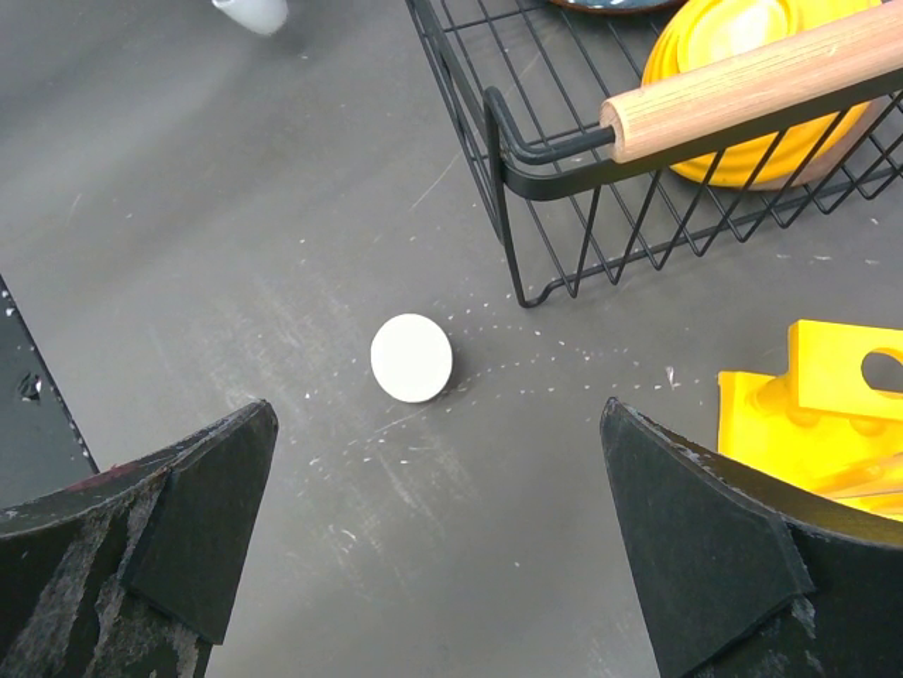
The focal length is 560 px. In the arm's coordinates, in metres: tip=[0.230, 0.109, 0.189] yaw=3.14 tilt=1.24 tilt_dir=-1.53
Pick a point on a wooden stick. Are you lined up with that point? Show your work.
Wooden stick: pixel (857, 48)
Going straight down, the gripper lands at: (474, 492)
Error right in the image ~ 0.118 m
Error up in the image ~ 0.095 m
Image right, in the arm's axes = (cos(yaw), sin(yaw)) = (cos(3.14), sin(3.14)) = (-1.000, 0.002)
Image up, in the arm's axes = (-sin(yaw), cos(yaw)) = (-0.002, -1.000)
Move = error right * image right + error up * image up = 0.118 * (-1.000, 0.002) + 0.095 * (-0.002, -1.000) = (-0.118, -0.095) m
Target = tip + move = (0.230, 0.109) + (-0.118, -0.095) = (0.112, 0.014) m
Distance to move = sqrt((-0.118)**2 + (-0.095)**2) = 0.151 m
Lined up (within 0.02 m)? 0.151 >= 0.02, so no
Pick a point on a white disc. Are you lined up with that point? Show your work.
White disc: pixel (412, 349)
Going straight down, the gripper lands at: (474, 492)
Error right in the image ~ -0.034 m
Error up in the image ~ 0.081 m
Image right, in the arm's axes = (cos(yaw), sin(yaw)) = (cos(3.14), sin(3.14)) = (-1.000, 0.002)
Image up, in the arm's axes = (-sin(yaw), cos(yaw)) = (-0.002, -1.000)
Move = error right * image right + error up * image up = -0.034 * (-1.000, 0.002) + 0.081 * (-0.002, -1.000) = (0.034, -0.081) m
Target = tip + move = (0.230, 0.109) + (0.034, -0.081) = (0.264, 0.028) m
Distance to move = sqrt(0.034**2 + (-0.081)**2) = 0.088 m
Lined up (within 0.02 m)? 0.088 >= 0.02, so no
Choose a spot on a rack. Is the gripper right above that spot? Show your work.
Rack: pixel (525, 69)
Going straight down, the gripper lands at: (474, 492)
Error right in the image ~ 0.043 m
Error up in the image ~ 0.298 m
Image right, in the arm's axes = (cos(yaw), sin(yaw)) = (cos(3.14), sin(3.14)) = (-1.000, 0.002)
Image up, in the arm's axes = (-sin(yaw), cos(yaw)) = (-0.002, -1.000)
Move = error right * image right + error up * image up = 0.043 * (-1.000, 0.002) + 0.298 * (-0.002, -1.000) = (-0.044, -0.298) m
Target = tip + move = (0.230, 0.109) + (-0.044, -0.298) = (0.186, -0.189) m
Distance to move = sqrt((-0.044)**2 + (-0.298)**2) = 0.301 m
Lined up (within 0.02 m)? 0.301 >= 0.02, so no
